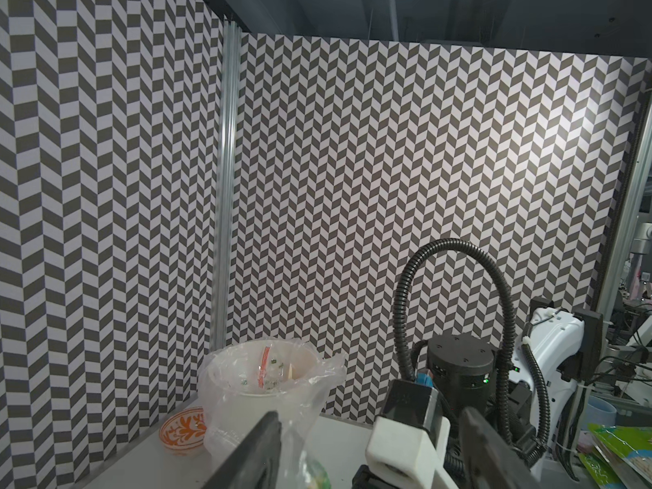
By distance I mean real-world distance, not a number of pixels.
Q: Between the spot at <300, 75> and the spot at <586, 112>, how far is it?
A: around 66.8 cm
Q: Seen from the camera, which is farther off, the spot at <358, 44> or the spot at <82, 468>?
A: the spot at <358, 44>
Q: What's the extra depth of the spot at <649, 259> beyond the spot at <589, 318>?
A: around 23.1 cm
